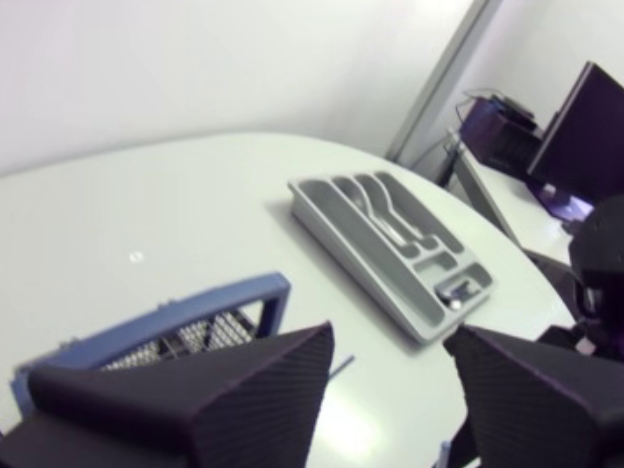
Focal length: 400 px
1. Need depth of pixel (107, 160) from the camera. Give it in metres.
Approximately 0.653 m.
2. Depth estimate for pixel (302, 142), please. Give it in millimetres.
964 mm.
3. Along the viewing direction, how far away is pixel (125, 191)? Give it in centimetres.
Depth: 61.1 cm.
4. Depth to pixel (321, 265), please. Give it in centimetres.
About 64.2 cm from the camera.
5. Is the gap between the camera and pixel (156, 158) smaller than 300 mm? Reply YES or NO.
NO
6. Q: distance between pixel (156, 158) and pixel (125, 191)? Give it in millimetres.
Roughly 120 mm in a straight line.
